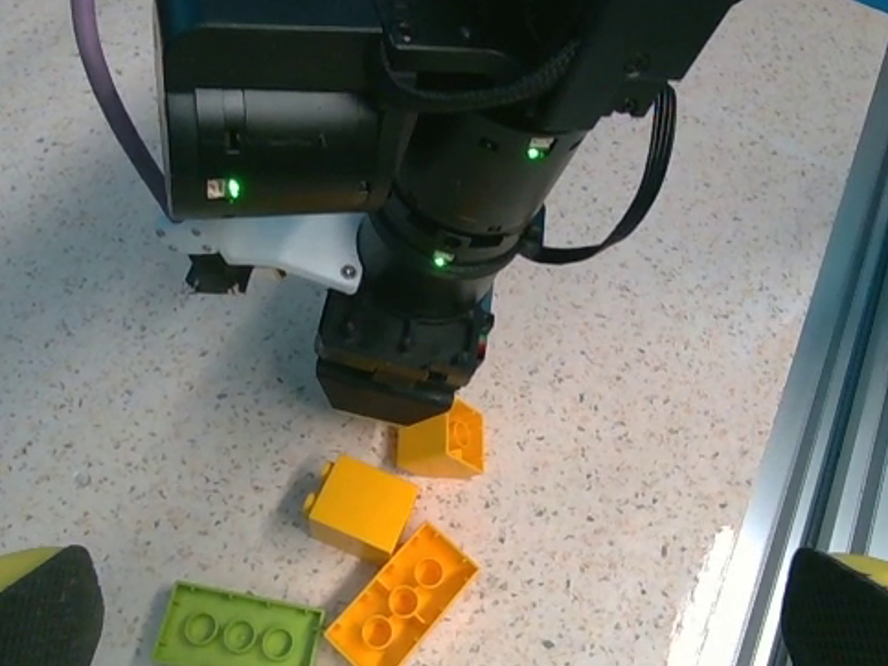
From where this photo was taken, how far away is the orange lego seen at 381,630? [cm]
The orange lego seen at 381,630 sits about 29.0 centimeters away.
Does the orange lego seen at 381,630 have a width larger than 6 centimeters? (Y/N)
N
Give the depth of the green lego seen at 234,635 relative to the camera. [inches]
Somewhere near 11.5 inches.
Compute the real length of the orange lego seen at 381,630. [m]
Roughly 0.062 meters.
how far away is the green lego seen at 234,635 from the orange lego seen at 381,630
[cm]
Just about 6.1 centimeters.
